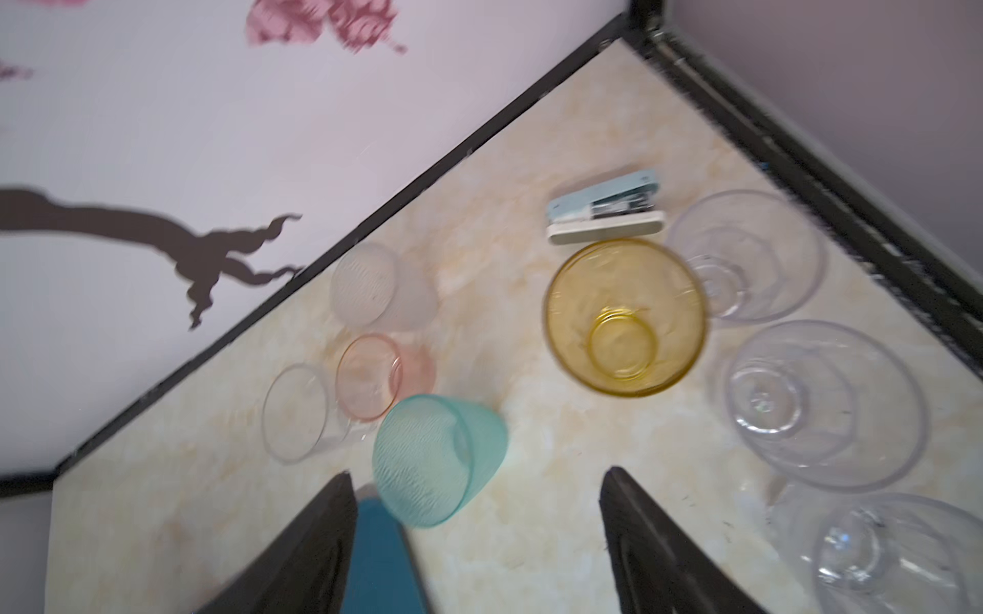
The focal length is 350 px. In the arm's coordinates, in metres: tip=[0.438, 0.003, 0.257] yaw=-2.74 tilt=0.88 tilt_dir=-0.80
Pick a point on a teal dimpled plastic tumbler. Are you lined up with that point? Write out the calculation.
Teal dimpled plastic tumbler: at (442, 440)
Where the gripper would land if lowered vertically: (585, 440)
Gap right in the image: about -0.083 m
Gap up in the image: about 0.005 m
Image right, in the arm's axes = (cos(yaw), sin(yaw)) = (cos(-2.74), sin(-2.74)) = (-0.920, -0.391)
Image up, in the arm's axes = (-sin(yaw), cos(yaw)) = (0.391, -0.920)
Move = gap right * image right + gap up * image up = -0.083 * (-0.920, -0.391) + 0.005 * (0.391, -0.920) = (0.078, 0.028) m
Target = tip + move = (0.438, 0.003) + (0.078, 0.028) = (0.516, 0.031) m
Length of the move = sqrt(0.078^2 + 0.028^2) = 0.083 m
Lined up (within 0.02 m)? 0.083 >= 0.02, so no
